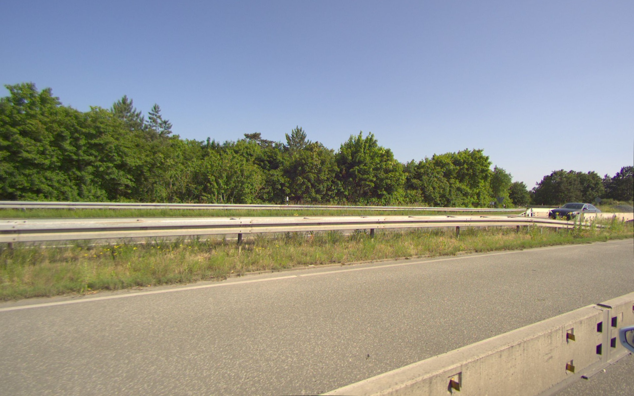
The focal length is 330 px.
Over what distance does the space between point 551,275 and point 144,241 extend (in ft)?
27.5

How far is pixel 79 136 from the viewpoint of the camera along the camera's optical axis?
19.7 m

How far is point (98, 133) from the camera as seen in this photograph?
20202 millimetres

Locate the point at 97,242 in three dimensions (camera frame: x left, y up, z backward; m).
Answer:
(4.62, -0.83, -6.78)

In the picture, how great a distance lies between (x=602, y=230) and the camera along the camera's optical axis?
1551 centimetres

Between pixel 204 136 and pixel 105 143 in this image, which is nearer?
pixel 105 143

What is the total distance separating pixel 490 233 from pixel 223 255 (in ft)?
30.5

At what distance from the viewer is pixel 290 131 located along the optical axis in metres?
50.0

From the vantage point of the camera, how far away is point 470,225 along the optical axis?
12321mm

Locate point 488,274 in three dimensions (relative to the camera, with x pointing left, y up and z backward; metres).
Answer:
(-3.29, -1.39, -6.34)

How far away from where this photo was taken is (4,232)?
207 inches

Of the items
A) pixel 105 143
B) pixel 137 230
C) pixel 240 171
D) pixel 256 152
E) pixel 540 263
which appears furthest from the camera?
pixel 256 152

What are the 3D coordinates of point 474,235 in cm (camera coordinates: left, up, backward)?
(-545, -117, -1144)

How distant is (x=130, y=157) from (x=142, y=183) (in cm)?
377

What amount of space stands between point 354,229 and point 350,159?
24189 millimetres

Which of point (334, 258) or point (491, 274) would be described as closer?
point (491, 274)

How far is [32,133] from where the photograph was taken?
2013 centimetres

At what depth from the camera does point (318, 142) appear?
1329 inches

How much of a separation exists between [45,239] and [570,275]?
35.2ft

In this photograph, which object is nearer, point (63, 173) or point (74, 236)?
point (74, 236)

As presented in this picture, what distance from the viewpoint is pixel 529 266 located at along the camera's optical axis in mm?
7399

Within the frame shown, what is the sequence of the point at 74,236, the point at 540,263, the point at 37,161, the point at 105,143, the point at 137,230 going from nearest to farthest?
the point at 137,230 < the point at 74,236 < the point at 540,263 < the point at 37,161 < the point at 105,143

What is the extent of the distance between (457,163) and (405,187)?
42.7 ft
